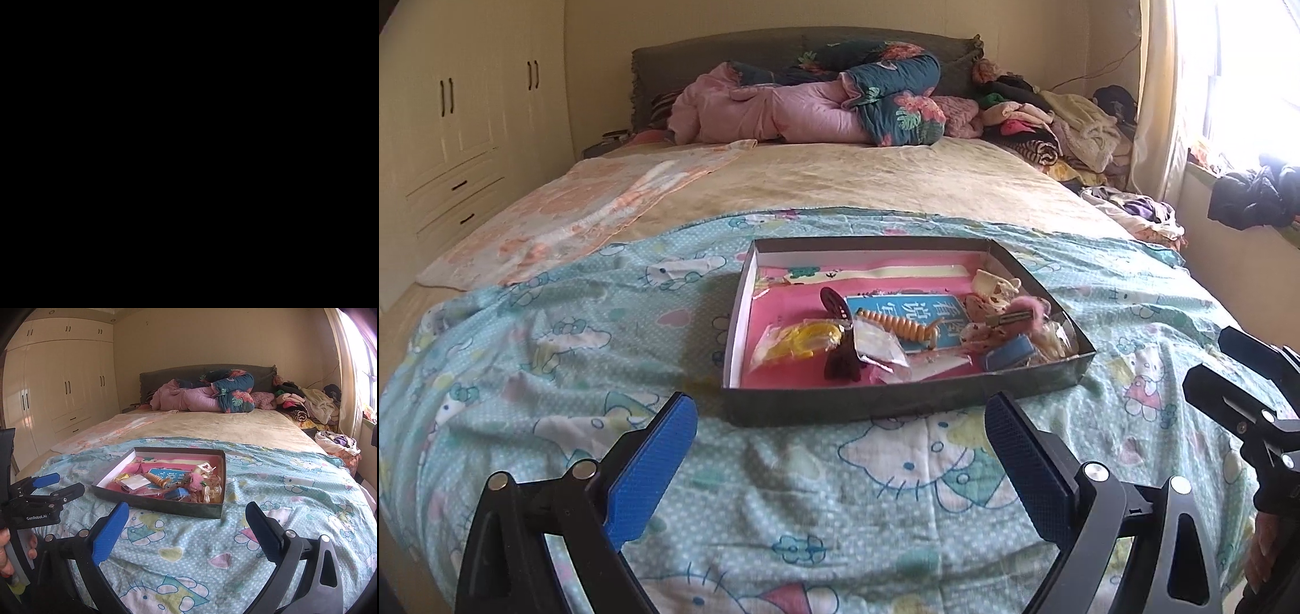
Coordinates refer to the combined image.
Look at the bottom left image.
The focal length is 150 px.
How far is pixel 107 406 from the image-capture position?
2.426 m

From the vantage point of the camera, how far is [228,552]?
184 millimetres

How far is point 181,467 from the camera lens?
416mm

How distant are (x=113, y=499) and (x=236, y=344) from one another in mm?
2491

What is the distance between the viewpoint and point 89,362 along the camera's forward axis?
168.4 cm

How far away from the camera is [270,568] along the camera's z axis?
138mm

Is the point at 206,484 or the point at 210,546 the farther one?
the point at 206,484

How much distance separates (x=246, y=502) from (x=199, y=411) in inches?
45.43

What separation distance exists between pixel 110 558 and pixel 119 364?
3.272 m

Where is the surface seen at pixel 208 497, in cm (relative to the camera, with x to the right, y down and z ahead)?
(3.9, 6.3, 26.0)

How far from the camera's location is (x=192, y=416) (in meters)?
1.062

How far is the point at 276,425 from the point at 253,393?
3.100ft

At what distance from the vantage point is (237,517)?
237 millimetres

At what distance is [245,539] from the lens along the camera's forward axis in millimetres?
193

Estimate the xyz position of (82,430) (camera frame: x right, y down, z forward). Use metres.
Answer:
(-1.788, -0.554, 1.968)

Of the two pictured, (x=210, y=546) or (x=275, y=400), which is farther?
(x=275, y=400)

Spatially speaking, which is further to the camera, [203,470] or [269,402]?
[269,402]

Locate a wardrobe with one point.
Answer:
(58, 386)

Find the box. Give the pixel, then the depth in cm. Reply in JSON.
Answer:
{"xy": [165, 508], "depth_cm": 26.0}
